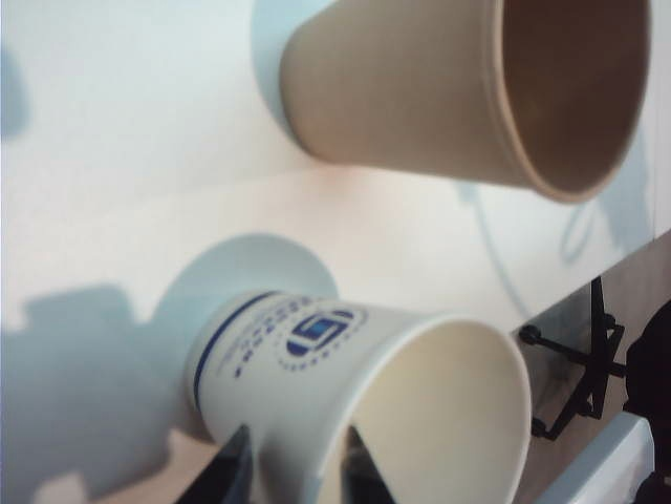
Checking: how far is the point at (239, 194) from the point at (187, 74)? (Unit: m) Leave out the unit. 0.040
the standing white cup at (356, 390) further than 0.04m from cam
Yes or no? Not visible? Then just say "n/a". yes
